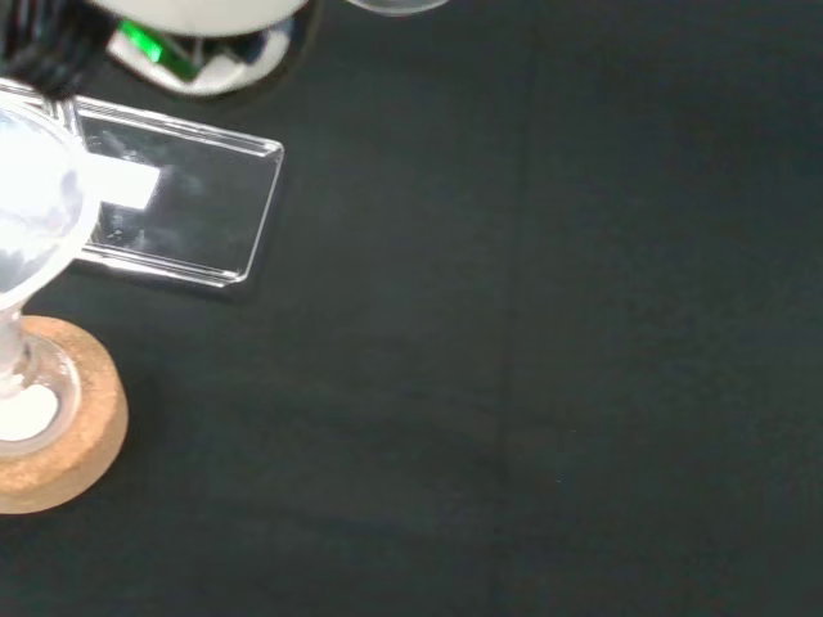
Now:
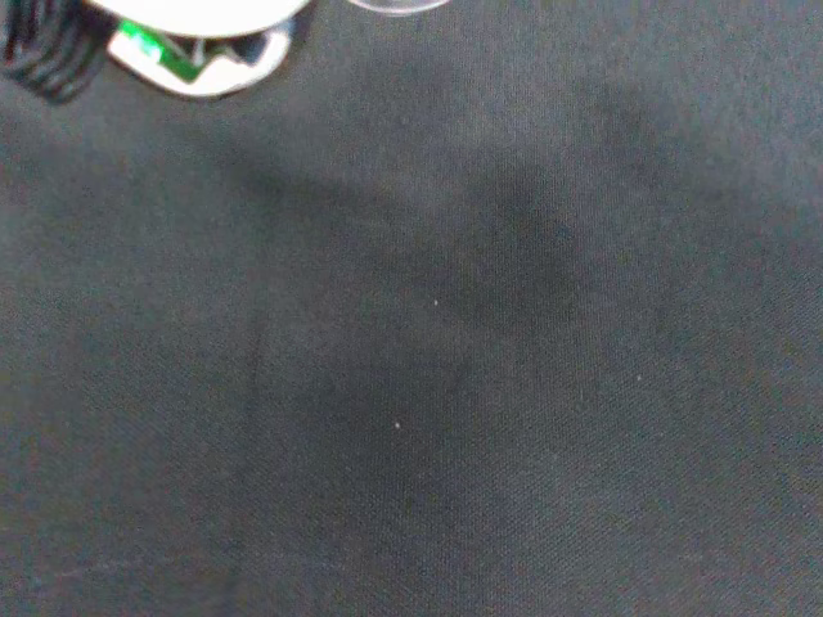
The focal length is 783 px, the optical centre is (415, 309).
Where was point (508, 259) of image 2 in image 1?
[614, 407]
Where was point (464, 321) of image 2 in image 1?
[595, 434]
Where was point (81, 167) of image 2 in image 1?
[432, 352]
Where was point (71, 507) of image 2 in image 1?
[438, 491]
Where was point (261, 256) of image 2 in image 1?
[506, 396]
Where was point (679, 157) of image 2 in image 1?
[694, 368]
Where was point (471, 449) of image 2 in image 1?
[598, 489]
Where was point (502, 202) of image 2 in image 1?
[611, 381]
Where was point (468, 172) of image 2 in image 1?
[595, 367]
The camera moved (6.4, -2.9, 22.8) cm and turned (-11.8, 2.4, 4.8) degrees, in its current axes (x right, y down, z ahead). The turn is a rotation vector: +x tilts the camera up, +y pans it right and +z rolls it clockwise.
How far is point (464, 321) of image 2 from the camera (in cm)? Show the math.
Match in image 1: (595, 434)
Lens distortion: small
Without the rotation = (595, 434) rotated by (11.8, -2.4, -4.8) degrees = (562, 258)
Shift in x = 562 - 464 = 98 px
Pixels from centre = 562 - 415 = 147 px
Depth = (focal length × move right - pixels from centre × move ahead) / shift = (783 × 6.4 - 147 × 22.8) / 98 = (5011.2 - 3351.6) / 98 = 1659.6 / 98 = 16.9 cm
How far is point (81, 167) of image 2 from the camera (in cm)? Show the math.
Match in image 1: (432, 352)
Lens distortion: small
Without the rotation = (432, 352) rotated by (11.8, -2.4, -4.8) degrees = (396, 190)
Shift in x = 396 - 81 = 315 px
Pixels from centre = 396 - 415 = -19 px
Depth = (focal length × move right - pixels from centre × move ahead) / shift = (783 × 6.4 - (-19) × 22.8) / 315 = (5011.2 - (-433.2)) / 315 = 5444.4 / 315 = 17.3 cm
